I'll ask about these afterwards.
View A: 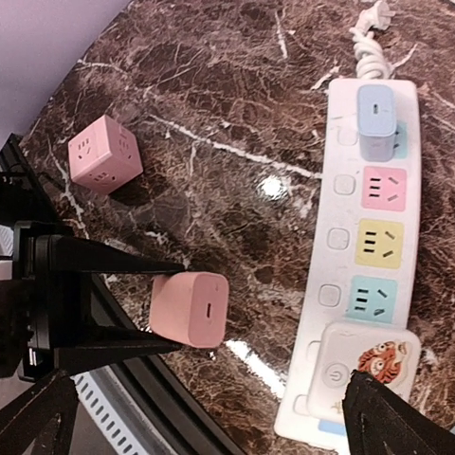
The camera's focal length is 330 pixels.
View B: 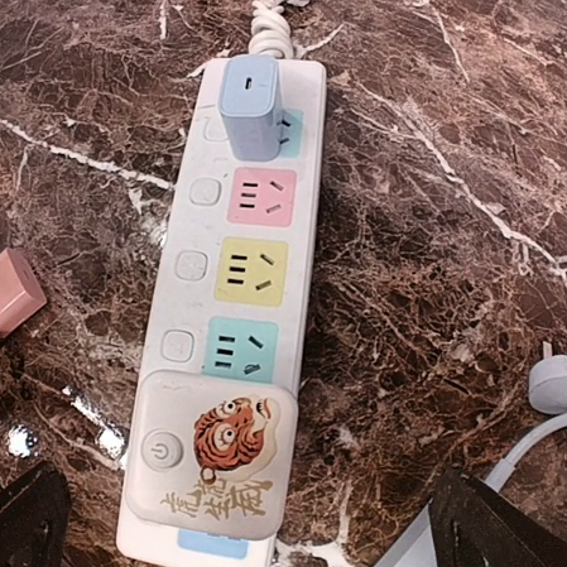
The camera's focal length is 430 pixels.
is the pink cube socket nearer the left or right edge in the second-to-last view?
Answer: Left
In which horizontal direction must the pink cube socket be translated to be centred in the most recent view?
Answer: Right
